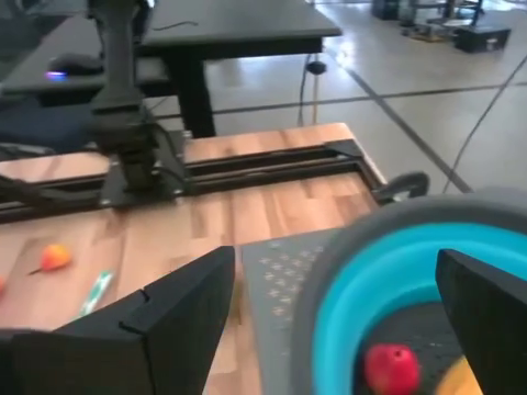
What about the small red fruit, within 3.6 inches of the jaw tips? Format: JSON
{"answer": false}
